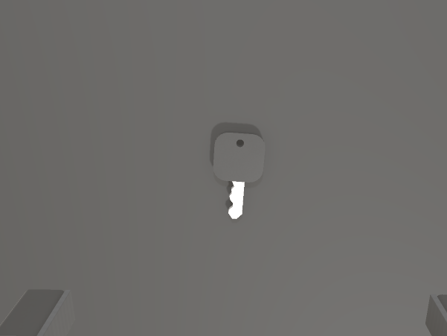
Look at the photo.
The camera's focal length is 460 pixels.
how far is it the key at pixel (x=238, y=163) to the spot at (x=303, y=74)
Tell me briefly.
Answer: Approximately 5.6 cm.
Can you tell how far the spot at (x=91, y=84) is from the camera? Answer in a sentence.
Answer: It's roughly 23.2 cm from the lens.
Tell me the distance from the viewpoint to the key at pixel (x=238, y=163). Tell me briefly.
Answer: Estimated at 23.9 cm.
